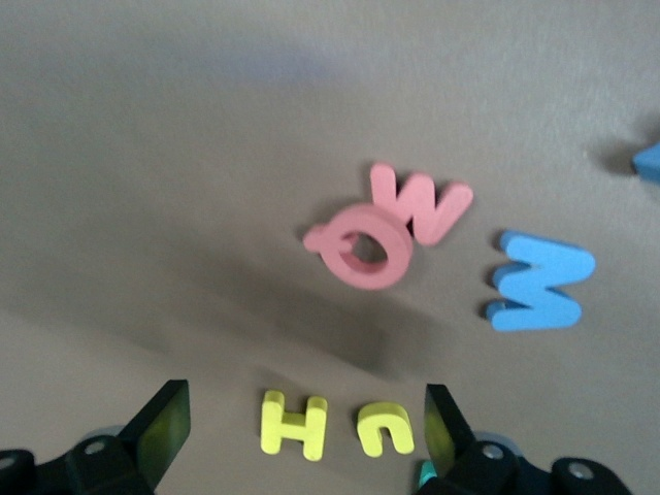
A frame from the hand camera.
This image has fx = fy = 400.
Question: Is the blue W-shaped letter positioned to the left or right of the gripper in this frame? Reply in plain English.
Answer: Looks like right.

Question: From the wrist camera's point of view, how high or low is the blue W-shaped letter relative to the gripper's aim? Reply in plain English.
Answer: 6.0 centimeters up in the tool frame.

